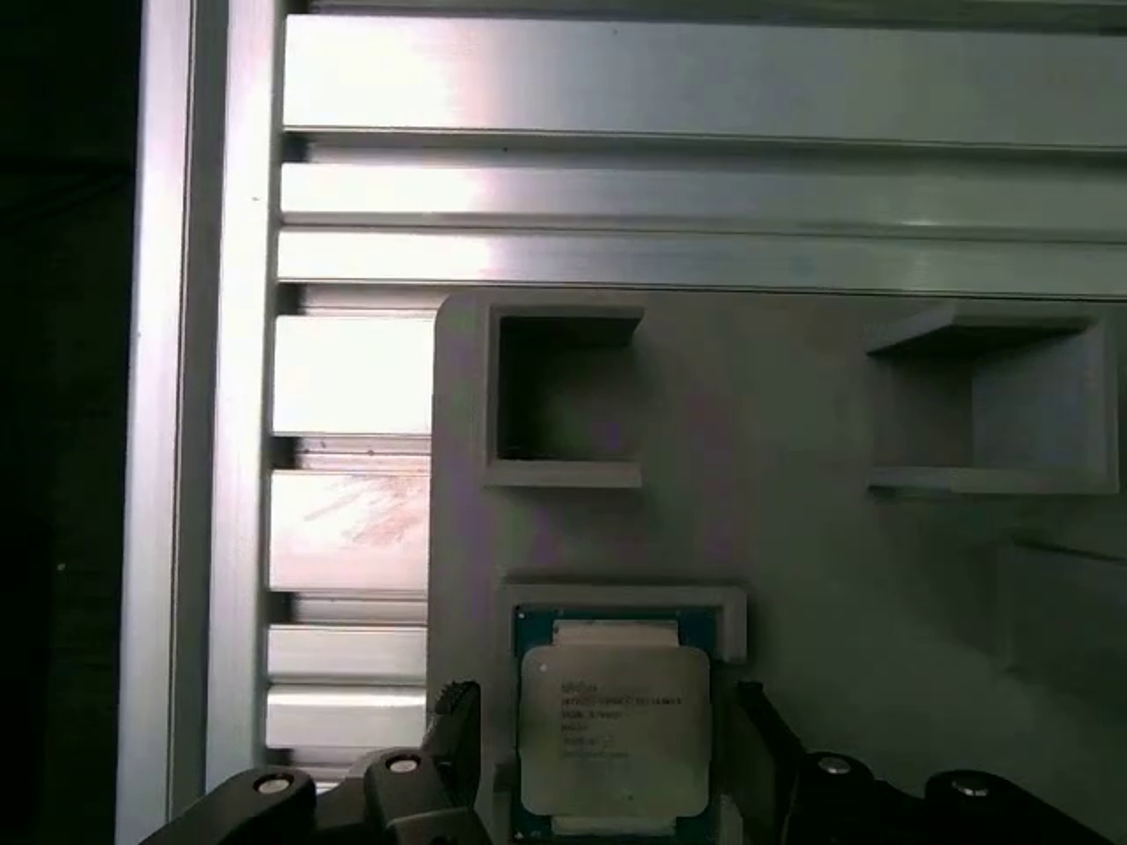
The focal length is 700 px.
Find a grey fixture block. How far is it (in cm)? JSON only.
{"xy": [995, 395], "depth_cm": 16.3}
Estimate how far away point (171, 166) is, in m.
0.179
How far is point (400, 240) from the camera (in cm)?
18.1
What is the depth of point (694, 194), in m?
0.182
